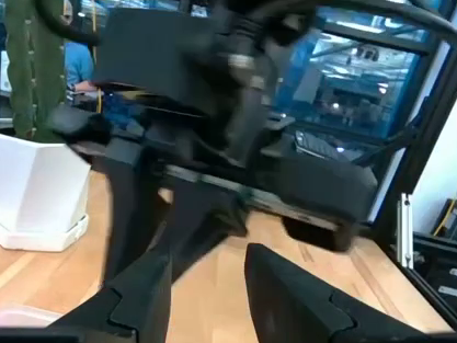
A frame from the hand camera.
### How far to the left or right of where the gripper is pointing is the white pot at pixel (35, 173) in cm?
left 17

### How far forward until the jaws are level with the white pot in cm? Leave out the unit.
28

